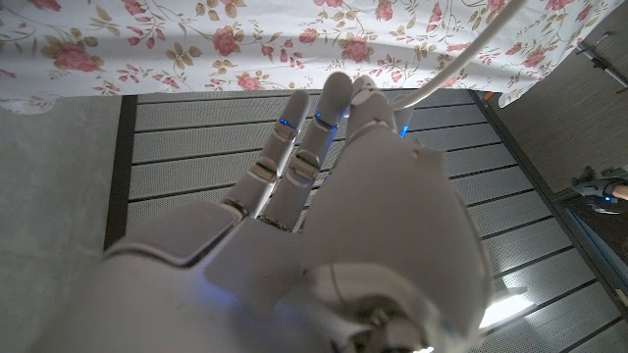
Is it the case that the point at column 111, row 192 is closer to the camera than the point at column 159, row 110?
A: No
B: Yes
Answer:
B
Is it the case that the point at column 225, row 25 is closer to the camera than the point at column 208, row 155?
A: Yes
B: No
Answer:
A
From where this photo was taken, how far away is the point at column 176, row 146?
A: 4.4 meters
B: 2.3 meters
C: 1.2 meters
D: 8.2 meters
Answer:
C
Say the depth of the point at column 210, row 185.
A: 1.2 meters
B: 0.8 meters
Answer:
A
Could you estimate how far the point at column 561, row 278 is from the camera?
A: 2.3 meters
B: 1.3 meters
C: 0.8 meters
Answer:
B
